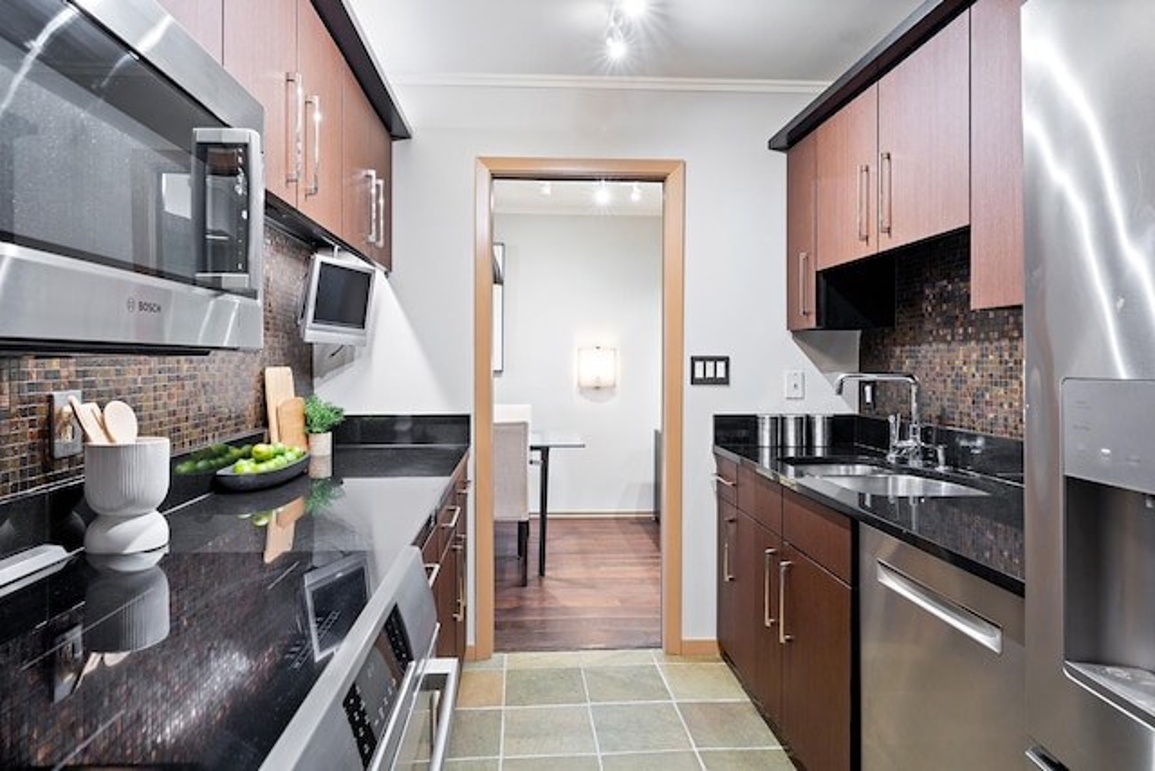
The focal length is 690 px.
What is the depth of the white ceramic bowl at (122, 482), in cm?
121.3
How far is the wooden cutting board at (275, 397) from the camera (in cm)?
233.0
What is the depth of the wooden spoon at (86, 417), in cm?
130.6
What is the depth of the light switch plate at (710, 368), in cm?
292.8
